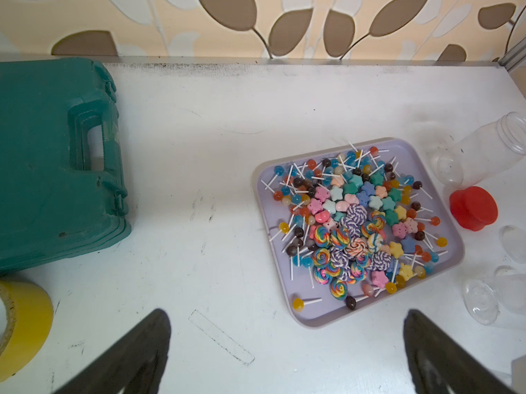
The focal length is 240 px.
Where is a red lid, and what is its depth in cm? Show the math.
Position in the image: (474, 209)
Edges: (454, 217), (492, 197)
Span in the image = √((492 − 454)² + (217 − 197)²) = 43 px
Physical span ≈ 7.3 cm
Distance = focal length × physical span / span in the image = 240 × 7.3 / 43 = 40.7 cm
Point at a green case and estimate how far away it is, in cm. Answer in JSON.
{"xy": [37, 209], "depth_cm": 24.1}
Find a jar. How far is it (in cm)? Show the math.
Position in the image: (507, 139)
Edges: (474, 131), (500, 172)
Span in the image = √((500 − 474)² + (172 − 131)²) = 49 px
Physical span ≈ 7.2 cm
Distance = focal length × physical span / span in the image = 240 × 7.2 / 49 = 35.3 cm
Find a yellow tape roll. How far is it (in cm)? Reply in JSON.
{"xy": [27, 303], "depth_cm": 23.1}
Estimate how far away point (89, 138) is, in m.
0.33
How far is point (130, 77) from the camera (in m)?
0.39
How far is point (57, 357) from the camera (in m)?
0.25
